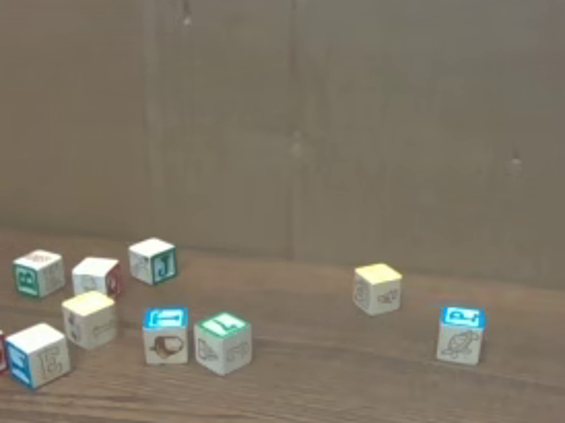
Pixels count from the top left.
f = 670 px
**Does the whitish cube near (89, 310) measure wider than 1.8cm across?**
yes

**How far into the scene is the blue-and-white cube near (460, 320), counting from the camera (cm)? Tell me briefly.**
From the viewpoint of this photo, the blue-and-white cube near (460, 320) is 46.9cm away.

